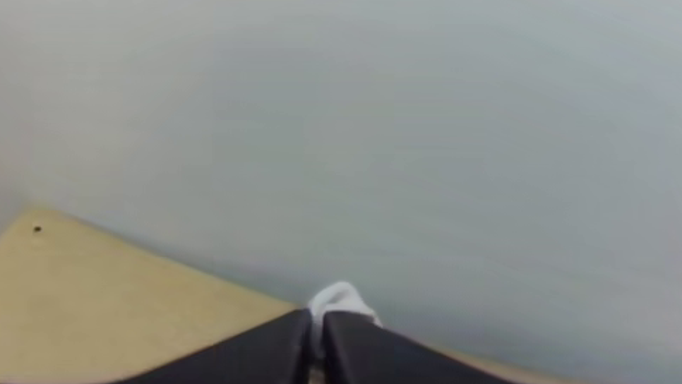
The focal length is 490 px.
**Question:** I want to know how far pixel 4,23 is from the camera. Use inches. Answer in a sentence.
**Answer:** The camera is separated from pixel 4,23 by 11.4 inches.

**Question:** How far does pixel 4,23 sit from pixel 376,100? Use inches. Answer in a sentence.
**Answer:** Between pixel 376,100 and pixel 4,23, the distance is 11.2 inches.

**Question:** From pixel 657,184, how far is pixel 353,256? Use inches. Answer in a sentence.
**Answer:** Pixel 657,184 and pixel 353,256 are 9.4 inches apart.

**Question:** Depth to pixel 353,256, please. Use inches. Answer in a sentence.
**Answer:** The distance from the camera to pixel 353,256 is 14.5 inches.

**Question:** Estimate the true distance between pixel 16,243 and pixel 616,72. Use inches. Answer in a sentence.
**Answer:** distance from pixel 16,243 to pixel 616,72 is roughly 18.3 inches

**Question:** From where the camera sits, does pixel 16,243 lie nearer than pixel 616,72?
**Answer:** No.

**Question:** In this image, is pixel 657,184 over 9 inches away from the camera?
**Answer:** Yes.

**Question:** depth from camera for pixel 343,109
Use inches. Answer in a sentence.
**Answer:** In camera coordinates, pixel 343,109 has a depth of 11.9 inches.

